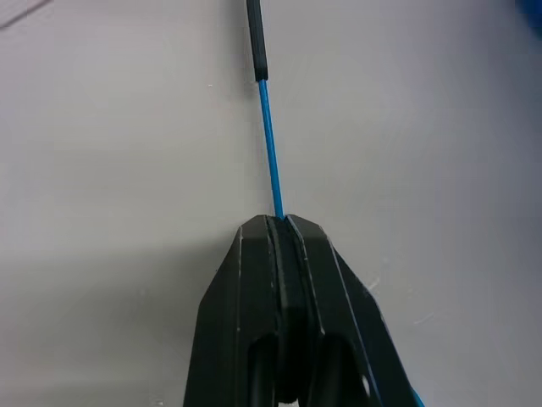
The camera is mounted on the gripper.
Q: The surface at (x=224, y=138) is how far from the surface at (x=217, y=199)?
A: around 0.8 inches
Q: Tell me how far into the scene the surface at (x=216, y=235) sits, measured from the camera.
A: around 4.0 inches
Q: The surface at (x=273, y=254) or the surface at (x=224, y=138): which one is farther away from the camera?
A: the surface at (x=224, y=138)
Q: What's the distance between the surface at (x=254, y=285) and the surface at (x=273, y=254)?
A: around 0.4 inches
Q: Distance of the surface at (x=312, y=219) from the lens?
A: around 4.2 inches
